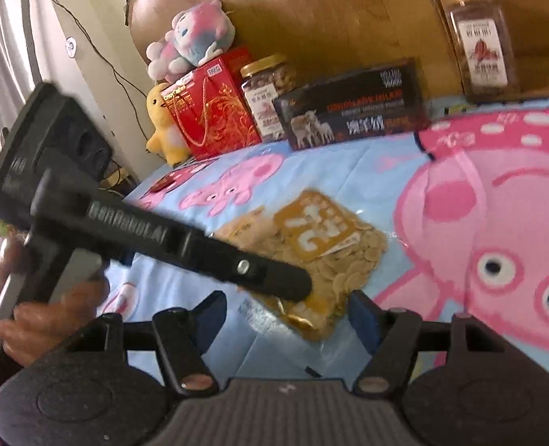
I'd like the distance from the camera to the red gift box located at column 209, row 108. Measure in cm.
57 centimeters
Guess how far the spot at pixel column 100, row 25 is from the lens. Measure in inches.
28 inches
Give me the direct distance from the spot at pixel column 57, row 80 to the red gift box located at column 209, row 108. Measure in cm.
74 centimeters
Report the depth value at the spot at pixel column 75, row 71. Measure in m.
0.71 meters
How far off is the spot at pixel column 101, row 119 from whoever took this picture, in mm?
793 millimeters
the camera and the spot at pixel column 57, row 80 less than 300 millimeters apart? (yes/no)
no
